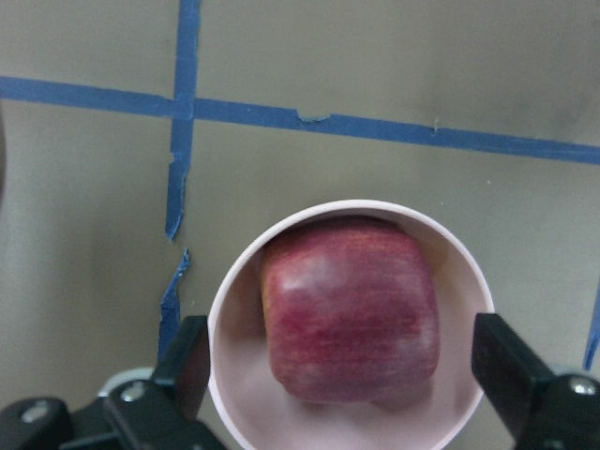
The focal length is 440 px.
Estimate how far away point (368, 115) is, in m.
0.219
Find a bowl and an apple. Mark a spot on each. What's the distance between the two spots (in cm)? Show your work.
Bowl: at (265, 419), depth ≈ 19.6 cm
Apple: at (351, 307), depth ≈ 16.8 cm
Gap across the image ≈ 6.6 cm
Depth gap = 19.6 - 16.8 = 2.8 cm
Distance = √(gap across the image² + depth gap²) = √(6.6² + 2.8²) = 7.2 cm
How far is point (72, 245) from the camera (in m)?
0.209
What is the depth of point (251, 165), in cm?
21.5
